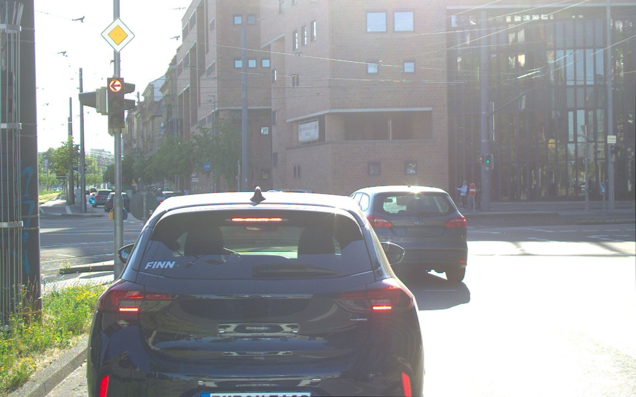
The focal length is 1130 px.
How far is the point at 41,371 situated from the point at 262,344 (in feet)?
10.8

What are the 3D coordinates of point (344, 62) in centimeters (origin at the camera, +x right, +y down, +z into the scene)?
(187, -867, 7464)

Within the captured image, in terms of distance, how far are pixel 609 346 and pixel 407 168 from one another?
64063 millimetres

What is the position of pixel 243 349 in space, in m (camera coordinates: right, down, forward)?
(-0.34, 0.73, 5.38)

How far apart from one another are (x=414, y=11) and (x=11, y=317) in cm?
6611

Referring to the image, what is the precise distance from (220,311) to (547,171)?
68.6 meters

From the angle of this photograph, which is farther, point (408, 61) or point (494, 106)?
point (408, 61)

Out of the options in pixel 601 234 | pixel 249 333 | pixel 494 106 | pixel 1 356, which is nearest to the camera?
pixel 249 333

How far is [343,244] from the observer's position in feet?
19.0

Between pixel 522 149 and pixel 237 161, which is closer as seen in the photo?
pixel 522 149

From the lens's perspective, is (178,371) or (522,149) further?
(522,149)

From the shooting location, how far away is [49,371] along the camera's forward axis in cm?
868

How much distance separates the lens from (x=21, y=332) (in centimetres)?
975

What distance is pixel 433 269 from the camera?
16.1 metres

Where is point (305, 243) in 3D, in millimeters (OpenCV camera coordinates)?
(-48, 236, 5499)

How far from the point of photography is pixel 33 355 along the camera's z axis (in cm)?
933

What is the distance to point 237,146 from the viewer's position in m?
78.5

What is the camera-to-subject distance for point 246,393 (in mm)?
5206

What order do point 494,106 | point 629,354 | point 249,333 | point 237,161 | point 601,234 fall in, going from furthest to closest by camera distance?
point 237,161 → point 494,106 → point 601,234 → point 629,354 → point 249,333

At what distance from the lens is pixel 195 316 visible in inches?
208

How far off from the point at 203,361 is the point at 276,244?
73cm

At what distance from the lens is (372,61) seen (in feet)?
245

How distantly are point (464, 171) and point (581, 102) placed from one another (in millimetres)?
8772
